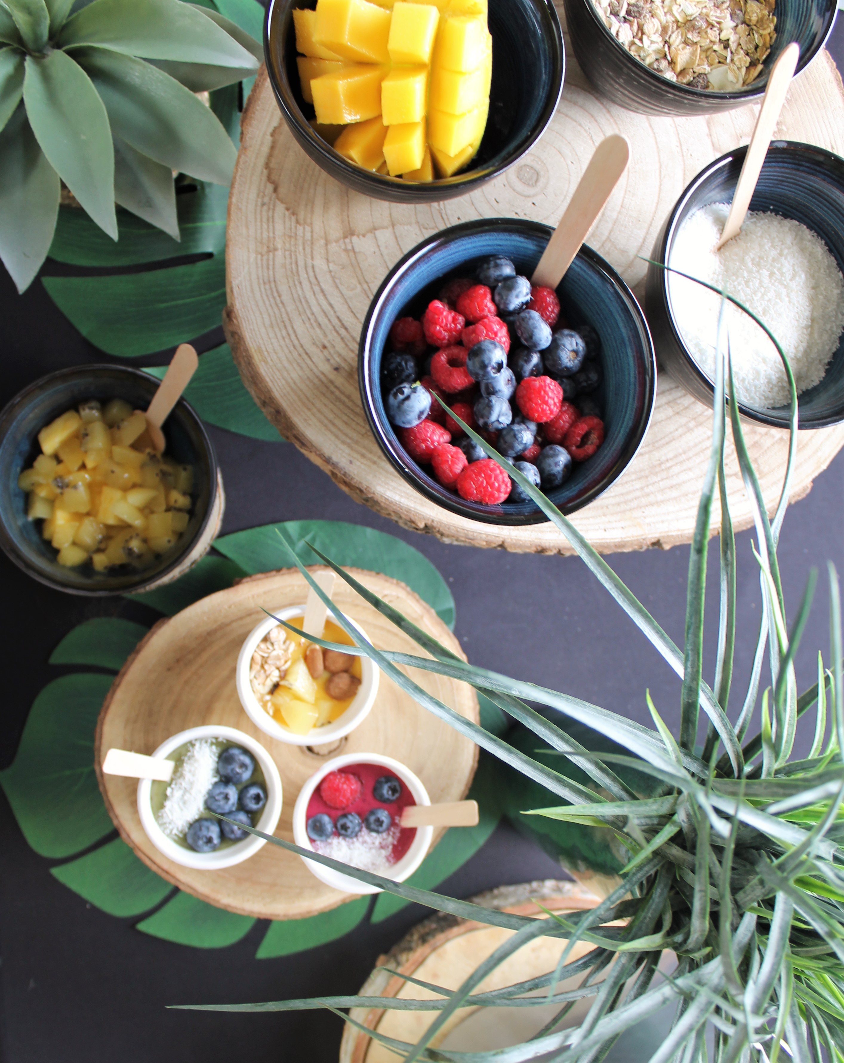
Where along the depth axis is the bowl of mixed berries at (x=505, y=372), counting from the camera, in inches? 16.3 inches
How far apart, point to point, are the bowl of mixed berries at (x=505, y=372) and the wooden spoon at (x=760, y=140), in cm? 12.9 centimetres
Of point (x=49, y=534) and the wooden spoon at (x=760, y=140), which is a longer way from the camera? point (x=49, y=534)
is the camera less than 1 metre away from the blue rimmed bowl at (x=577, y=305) yes
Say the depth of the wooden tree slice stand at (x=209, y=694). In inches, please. 20.2 inches
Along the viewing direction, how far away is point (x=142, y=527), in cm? 54.7 centimetres
